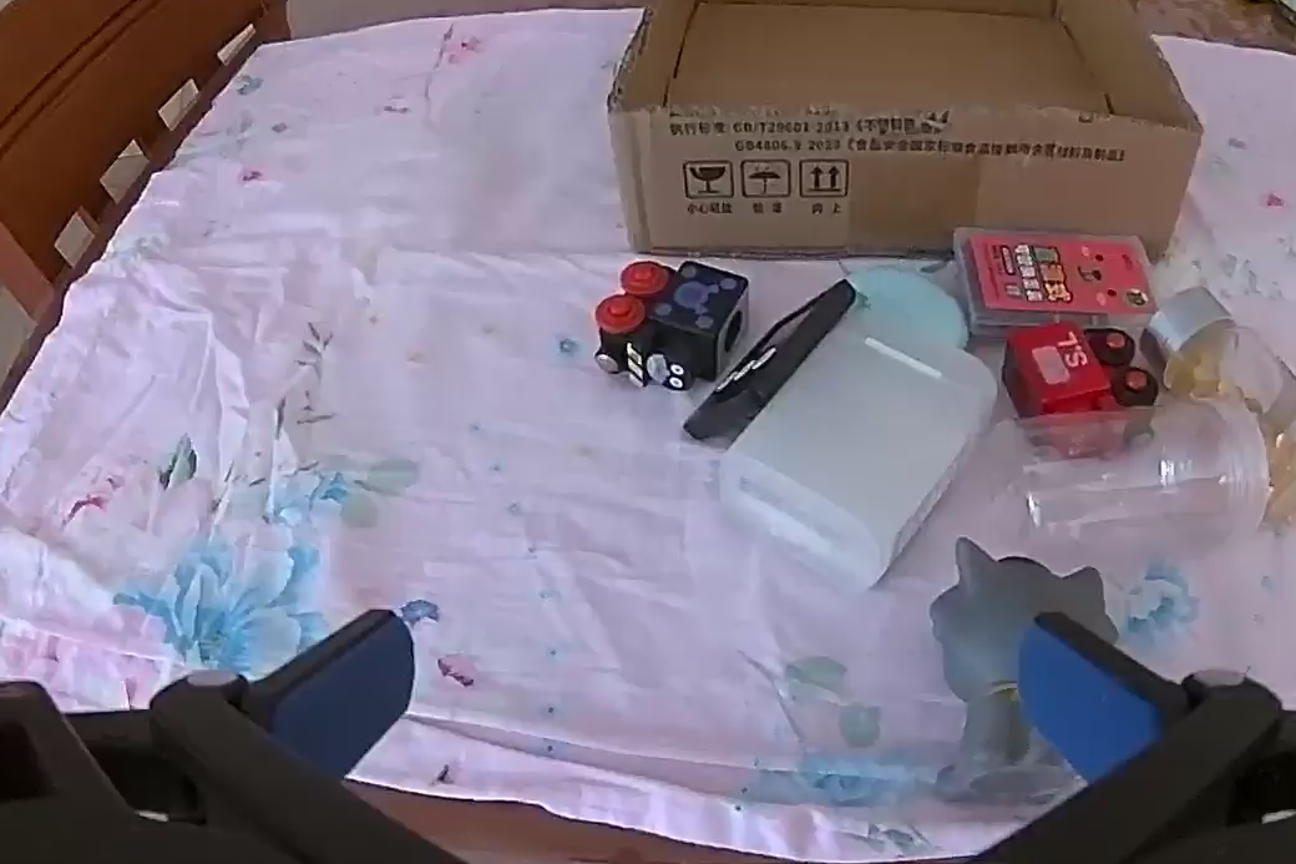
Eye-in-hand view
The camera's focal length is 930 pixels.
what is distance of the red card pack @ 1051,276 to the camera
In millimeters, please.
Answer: 364 mm
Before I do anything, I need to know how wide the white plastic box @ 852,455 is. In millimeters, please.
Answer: 63 mm
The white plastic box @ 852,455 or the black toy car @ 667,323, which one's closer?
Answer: The white plastic box
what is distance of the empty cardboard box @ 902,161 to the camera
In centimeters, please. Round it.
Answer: 37 cm
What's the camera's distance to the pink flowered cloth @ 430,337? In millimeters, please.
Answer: 386 mm
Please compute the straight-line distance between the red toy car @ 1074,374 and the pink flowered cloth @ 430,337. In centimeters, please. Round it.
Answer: 26 cm
